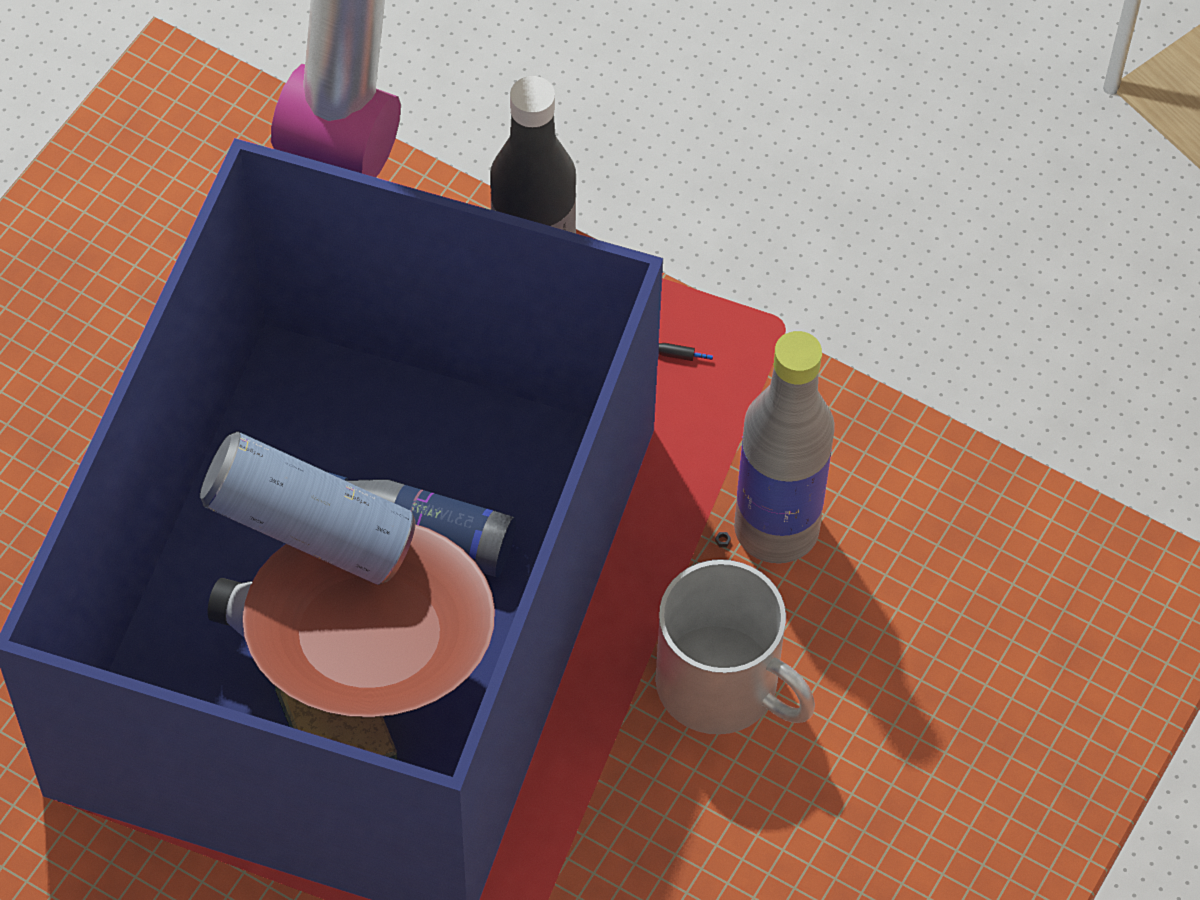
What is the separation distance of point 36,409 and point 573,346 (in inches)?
15.46

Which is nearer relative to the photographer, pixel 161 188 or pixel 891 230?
pixel 161 188

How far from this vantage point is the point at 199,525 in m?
2.26

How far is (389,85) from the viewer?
11.512ft

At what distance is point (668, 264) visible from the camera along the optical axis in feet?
11.14

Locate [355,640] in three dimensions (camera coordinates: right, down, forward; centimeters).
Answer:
(-16.0, 12.4, 211.6)

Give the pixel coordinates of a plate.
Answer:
(370, 628)

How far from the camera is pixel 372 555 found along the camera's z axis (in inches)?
82.77

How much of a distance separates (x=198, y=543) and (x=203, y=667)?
9.6cm

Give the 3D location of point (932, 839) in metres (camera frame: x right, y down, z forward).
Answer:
(0.221, 0.258, 2.148)

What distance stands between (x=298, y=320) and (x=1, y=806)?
0.41m

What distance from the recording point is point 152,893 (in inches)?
83.52

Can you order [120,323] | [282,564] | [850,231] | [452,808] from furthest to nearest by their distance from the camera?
1. [850,231]
2. [120,323]
3. [282,564]
4. [452,808]

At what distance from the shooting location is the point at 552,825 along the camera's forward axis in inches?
84.61

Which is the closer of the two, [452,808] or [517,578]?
[452,808]

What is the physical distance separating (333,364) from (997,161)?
4.342ft

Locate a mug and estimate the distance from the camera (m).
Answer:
[724, 650], 2.212 m

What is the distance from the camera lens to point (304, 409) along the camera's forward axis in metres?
2.31

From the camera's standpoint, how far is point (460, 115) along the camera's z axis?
11.450 ft
